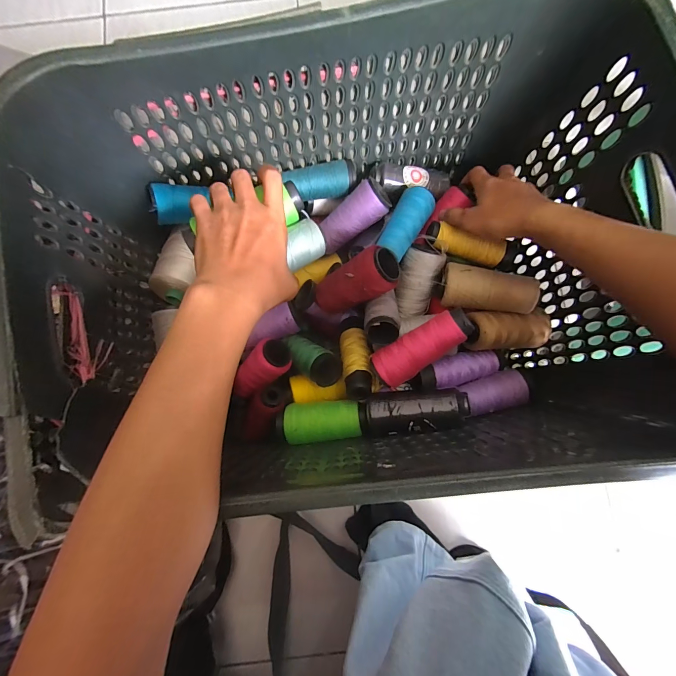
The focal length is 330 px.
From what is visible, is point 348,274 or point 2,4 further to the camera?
point 2,4

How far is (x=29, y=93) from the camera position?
0.265 m

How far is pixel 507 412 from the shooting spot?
40.2 centimetres

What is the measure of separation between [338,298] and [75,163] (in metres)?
0.292

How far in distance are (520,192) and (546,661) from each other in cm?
38.7

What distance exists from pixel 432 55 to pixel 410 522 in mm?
578

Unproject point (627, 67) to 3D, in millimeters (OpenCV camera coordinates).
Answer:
(249, -234, 287)

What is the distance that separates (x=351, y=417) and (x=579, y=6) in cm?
44.8

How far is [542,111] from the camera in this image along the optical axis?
1.184 feet

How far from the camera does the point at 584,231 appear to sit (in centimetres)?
28.4

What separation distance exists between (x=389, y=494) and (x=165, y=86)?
0.401 meters

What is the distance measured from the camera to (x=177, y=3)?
67.9 cm

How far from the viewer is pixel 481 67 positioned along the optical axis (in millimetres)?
347

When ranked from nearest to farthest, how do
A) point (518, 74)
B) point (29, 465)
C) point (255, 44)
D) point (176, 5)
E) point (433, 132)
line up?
point (29, 465) < point (255, 44) < point (518, 74) < point (433, 132) < point (176, 5)

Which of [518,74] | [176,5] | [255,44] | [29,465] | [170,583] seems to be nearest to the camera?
[170,583]

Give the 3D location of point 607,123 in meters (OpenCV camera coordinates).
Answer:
(0.255, -0.203, 0.314)

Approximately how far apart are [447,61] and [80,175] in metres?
0.382

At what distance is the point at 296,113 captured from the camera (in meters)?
0.367

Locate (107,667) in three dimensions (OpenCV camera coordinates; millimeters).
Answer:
(-103, 148, 149)

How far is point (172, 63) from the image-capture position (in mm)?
294

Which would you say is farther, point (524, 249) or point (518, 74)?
point (524, 249)

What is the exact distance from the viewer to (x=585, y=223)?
283 millimetres

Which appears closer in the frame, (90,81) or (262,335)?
(90,81)
